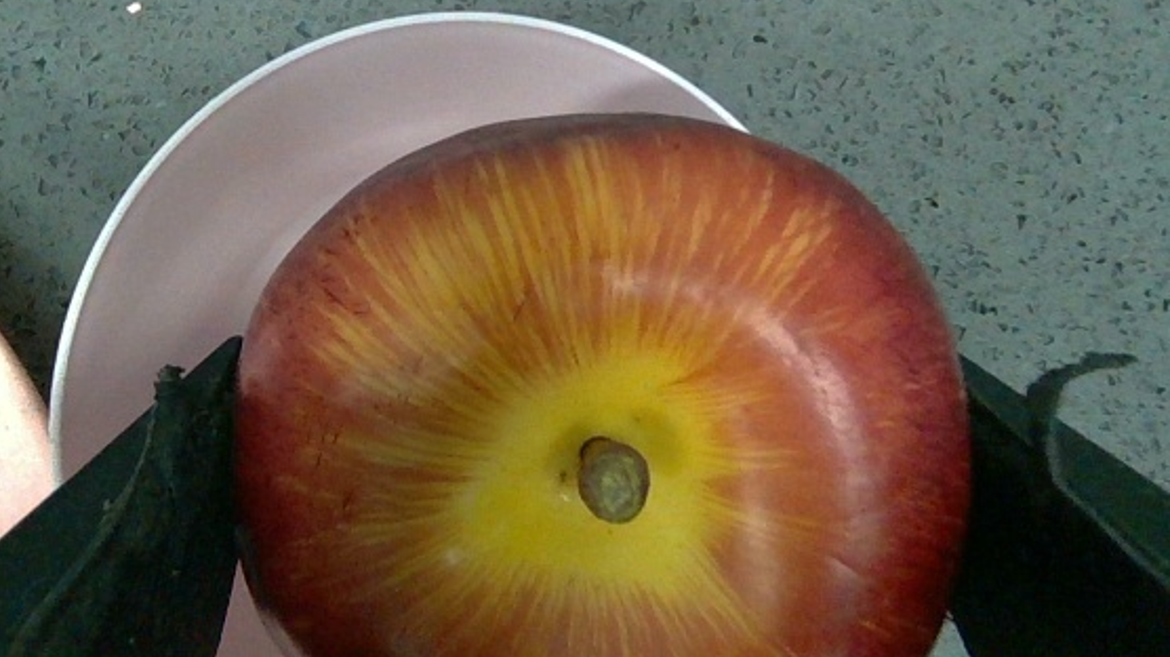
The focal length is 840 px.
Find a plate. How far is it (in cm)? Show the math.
Position in the image: (148, 319)
Edges: (65, 323), (608, 40)
Size in pixels = √((608 - 65)² + (323 - 40)²) = 612 px
True size ≈ 9.1 cm
Distance = focal length × true size / size in pixels = 840 × 9.1 / 612 = 12.5 cm
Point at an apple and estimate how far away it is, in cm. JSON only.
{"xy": [602, 426], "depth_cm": 7.2}
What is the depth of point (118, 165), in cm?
16.7
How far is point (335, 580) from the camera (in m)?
0.07
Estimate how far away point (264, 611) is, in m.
0.08
